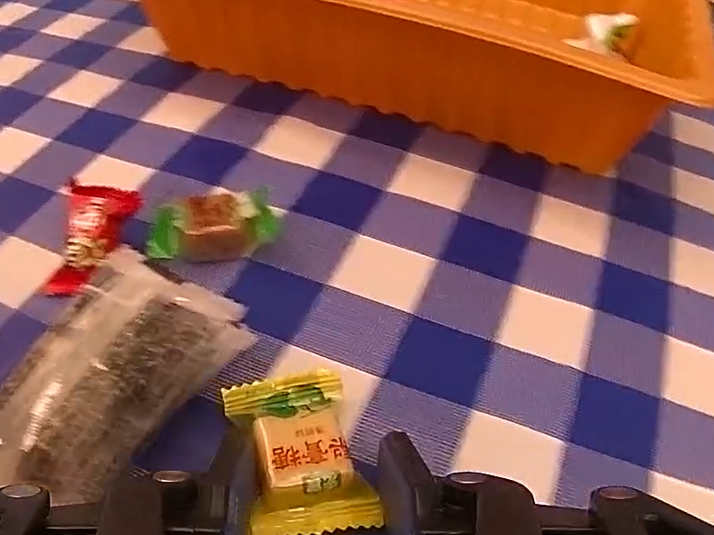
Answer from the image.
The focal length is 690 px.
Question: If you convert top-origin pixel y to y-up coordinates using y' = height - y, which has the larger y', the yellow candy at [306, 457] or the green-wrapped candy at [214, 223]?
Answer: The green-wrapped candy

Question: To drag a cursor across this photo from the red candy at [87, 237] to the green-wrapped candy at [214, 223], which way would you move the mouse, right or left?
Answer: Right

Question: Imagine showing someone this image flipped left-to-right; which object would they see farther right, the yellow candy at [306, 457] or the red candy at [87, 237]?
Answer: The red candy

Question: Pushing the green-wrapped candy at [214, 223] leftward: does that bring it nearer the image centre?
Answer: No

